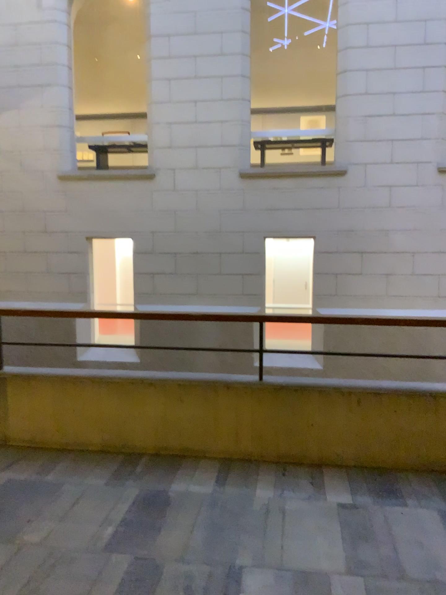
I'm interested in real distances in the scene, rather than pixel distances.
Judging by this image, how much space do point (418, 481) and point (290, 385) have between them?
2.97 ft

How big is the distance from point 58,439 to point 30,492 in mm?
650

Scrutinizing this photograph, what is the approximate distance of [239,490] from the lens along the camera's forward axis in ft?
9.12

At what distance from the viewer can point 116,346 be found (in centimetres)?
341

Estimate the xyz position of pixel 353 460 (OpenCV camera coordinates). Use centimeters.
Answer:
(82, 106, 311)

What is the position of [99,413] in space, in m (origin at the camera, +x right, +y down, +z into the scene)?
(-0.82, 0.83, 3.33)

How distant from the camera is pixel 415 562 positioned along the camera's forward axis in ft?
7.10

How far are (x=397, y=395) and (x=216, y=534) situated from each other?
1.41 meters

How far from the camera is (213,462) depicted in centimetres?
313

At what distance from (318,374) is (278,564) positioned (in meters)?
1.27

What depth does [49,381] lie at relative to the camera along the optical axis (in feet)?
11.1

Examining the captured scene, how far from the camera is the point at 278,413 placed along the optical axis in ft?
10.4

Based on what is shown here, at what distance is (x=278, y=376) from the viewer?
3166 mm

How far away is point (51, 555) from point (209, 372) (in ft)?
4.56

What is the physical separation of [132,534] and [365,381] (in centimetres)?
162

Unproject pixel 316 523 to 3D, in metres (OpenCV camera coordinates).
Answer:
(0.46, 1.15, 2.45)

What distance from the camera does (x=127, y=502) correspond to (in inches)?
104

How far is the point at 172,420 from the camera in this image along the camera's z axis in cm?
327
